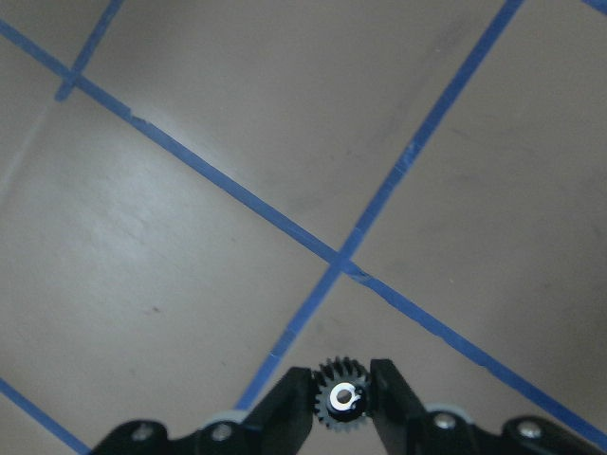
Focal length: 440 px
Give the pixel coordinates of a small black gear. (341, 401)
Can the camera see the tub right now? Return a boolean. false
